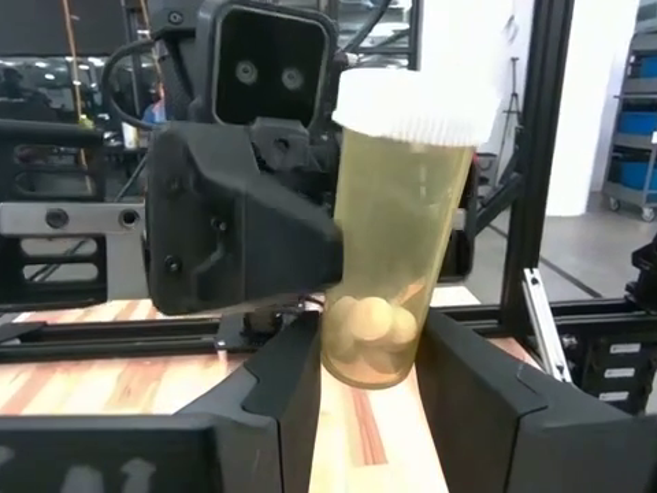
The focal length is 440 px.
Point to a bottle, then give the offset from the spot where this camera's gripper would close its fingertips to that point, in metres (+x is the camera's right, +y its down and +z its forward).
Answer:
[401, 247], offset (0.004, -0.020, -0.027)

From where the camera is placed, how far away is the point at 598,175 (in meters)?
4.961

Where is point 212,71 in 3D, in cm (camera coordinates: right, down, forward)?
(-4.3, -6.5, 16.6)

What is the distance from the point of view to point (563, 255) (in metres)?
3.523

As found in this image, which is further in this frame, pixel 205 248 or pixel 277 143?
pixel 277 143

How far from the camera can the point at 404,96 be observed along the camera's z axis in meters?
0.069

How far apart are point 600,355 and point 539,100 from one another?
398 millimetres

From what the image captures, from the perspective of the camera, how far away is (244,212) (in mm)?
118

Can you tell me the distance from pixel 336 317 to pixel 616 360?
2.460ft

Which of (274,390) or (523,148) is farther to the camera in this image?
(523,148)

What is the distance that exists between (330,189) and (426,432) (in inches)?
14.82

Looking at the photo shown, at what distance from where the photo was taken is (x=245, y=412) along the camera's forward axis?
0.059 m

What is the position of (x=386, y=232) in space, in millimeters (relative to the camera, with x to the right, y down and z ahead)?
(11, -3, 81)

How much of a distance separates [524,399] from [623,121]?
19.015 feet

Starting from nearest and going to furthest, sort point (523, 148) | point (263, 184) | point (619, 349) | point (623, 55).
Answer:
point (263, 184) < point (523, 148) < point (619, 349) < point (623, 55)

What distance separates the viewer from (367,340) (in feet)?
0.301

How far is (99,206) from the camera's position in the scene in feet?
0.463

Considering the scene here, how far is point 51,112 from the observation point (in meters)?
3.694
